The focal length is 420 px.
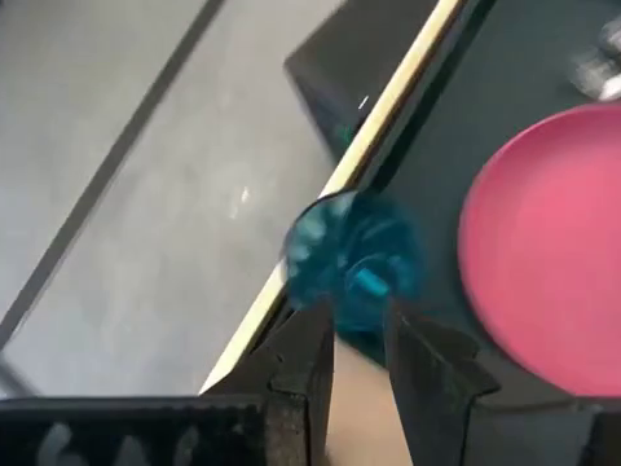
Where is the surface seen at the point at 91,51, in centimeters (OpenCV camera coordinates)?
(-101.1, -83.9, 195.0)

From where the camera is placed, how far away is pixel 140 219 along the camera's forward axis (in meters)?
1.64

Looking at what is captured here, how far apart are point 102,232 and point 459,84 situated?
1.56 meters

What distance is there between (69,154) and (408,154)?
5.880 ft

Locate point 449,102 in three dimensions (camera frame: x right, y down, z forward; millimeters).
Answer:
(159, -148, 474)

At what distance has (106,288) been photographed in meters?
1.60

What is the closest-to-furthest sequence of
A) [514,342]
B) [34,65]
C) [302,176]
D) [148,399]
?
[148,399] → [514,342] → [302,176] → [34,65]

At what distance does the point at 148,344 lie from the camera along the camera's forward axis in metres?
1.48

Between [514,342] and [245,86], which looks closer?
[514,342]

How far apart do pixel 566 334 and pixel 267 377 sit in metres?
0.39

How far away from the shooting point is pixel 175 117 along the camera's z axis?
1.72 meters

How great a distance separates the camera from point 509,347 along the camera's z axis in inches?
13.96

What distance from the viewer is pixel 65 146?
1.84 metres

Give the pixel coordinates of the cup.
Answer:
(353,256)

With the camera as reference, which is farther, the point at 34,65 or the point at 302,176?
the point at 34,65

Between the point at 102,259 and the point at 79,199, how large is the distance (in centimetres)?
29.8

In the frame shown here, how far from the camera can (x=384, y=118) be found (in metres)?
0.48

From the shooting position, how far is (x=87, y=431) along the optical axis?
1.35 inches
